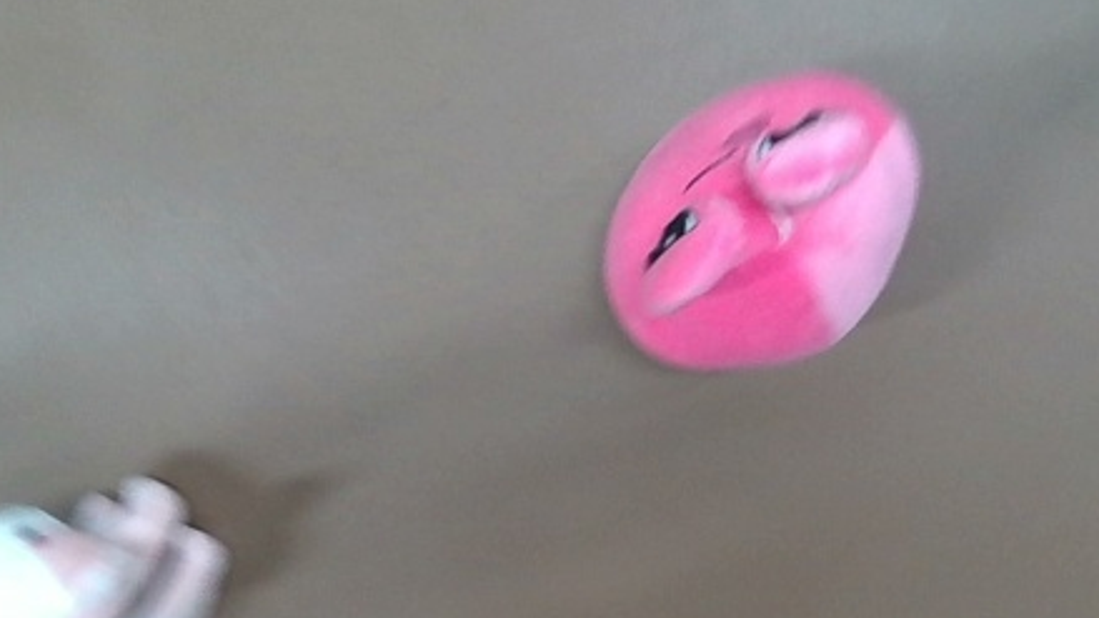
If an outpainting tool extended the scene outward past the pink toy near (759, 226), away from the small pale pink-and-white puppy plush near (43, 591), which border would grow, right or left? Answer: Right.
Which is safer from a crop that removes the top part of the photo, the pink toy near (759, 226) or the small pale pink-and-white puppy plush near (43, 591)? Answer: The small pale pink-and-white puppy plush.
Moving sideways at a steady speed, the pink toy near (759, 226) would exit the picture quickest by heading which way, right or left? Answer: Right.
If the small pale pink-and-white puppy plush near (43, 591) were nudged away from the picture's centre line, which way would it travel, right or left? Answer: Left.
